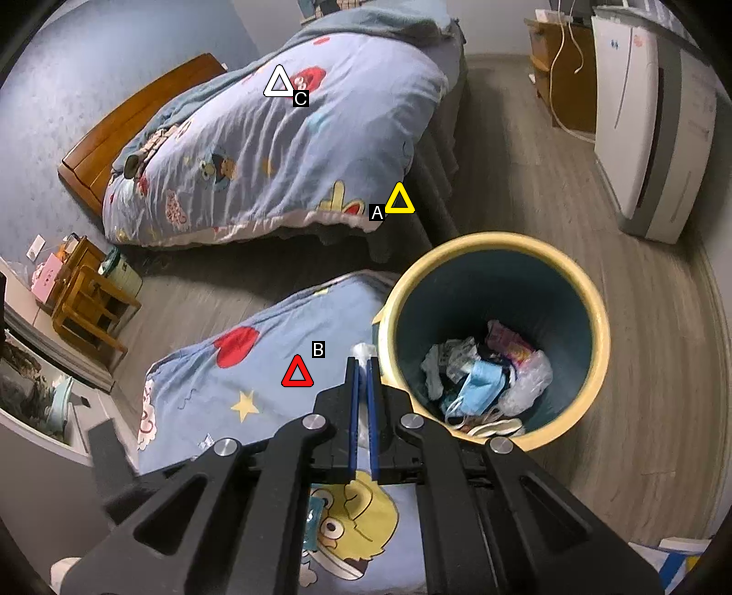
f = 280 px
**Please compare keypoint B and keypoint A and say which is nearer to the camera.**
Keypoint B

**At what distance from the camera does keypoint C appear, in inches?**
14.7 inches

